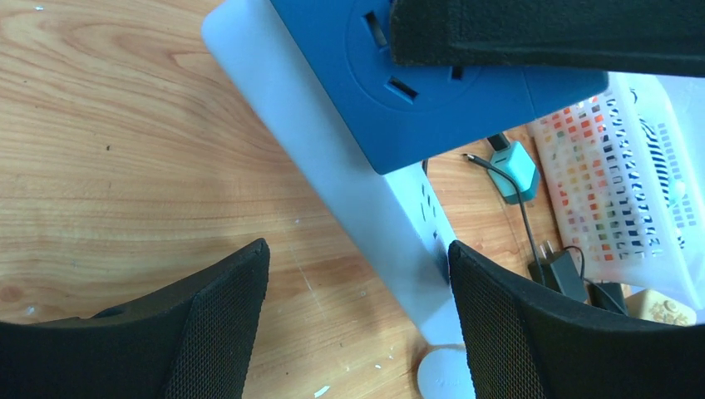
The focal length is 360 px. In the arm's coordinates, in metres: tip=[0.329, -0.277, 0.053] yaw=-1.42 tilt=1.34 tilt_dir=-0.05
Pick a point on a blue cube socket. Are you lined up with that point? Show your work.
Blue cube socket: at (417, 111)
Spot straight below the gripper: (357, 247)
Error right in the image ≈ -0.035 m (as if seen from straight overhead; perspective puts the point's pixel right of the landing spot)
Error up in the image ≈ 0.014 m
Image right, in the arm's axes = (cos(yaw), sin(yaw)) = (cos(-1.42), sin(-1.42)) = (0.150, -0.989)
Image up, in the arm's axes = (-sin(yaw), cos(yaw)) = (0.989, 0.150)
Move = error right * image right + error up * image up = -0.035 * (0.150, -0.989) + 0.014 * (0.989, 0.150) = (0.009, 0.037) m
Target = tip + move = (0.329, -0.277) + (0.009, 0.037) = (0.338, -0.240) m
Length of the move = sqrt(0.009^2 + 0.037^2) = 0.038 m
Lined up (within 0.02 m)? 0.038 >= 0.02, so no
